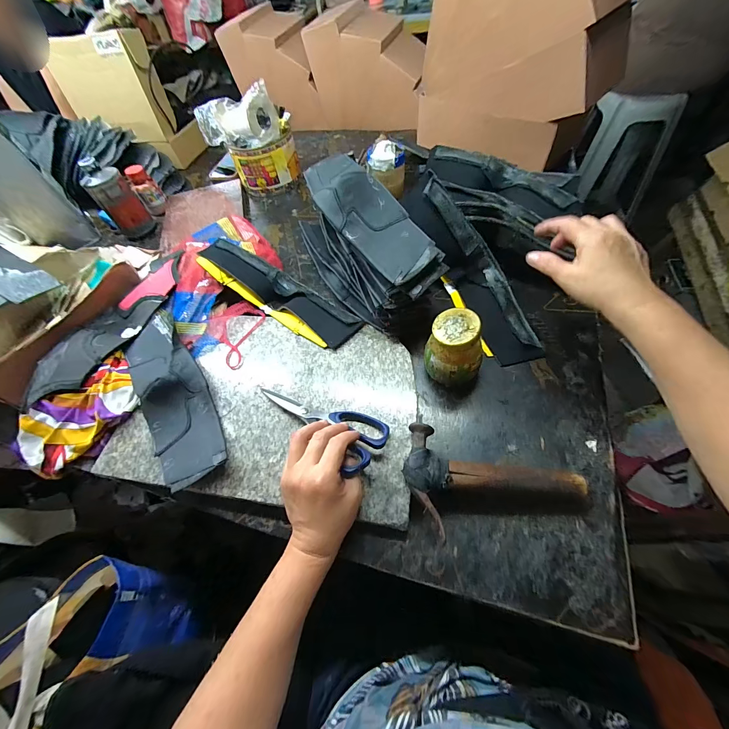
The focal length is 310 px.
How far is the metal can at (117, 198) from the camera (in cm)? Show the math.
Opposite edges: (83, 158), (146, 236)
Physical size ~ 21.3 cm
Size in the image = sqrt((146 - 83)**2 + (236 - 158)**2) = 100 px
Depth = focal length * physical size / size in the image = 310 * 21.3 / 100 = 66.0 cm
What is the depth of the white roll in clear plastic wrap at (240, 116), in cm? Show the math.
Opposite edges: (203, 138), (276, 107)
Physical size ~ 16.9 cm
Size in the image = sqrt((276 - 203)**2 + (138 - 107)**2) = 79 px
Depth = focal length * physical size / size in the image = 310 * 16.9 / 79 = 66.3 cm
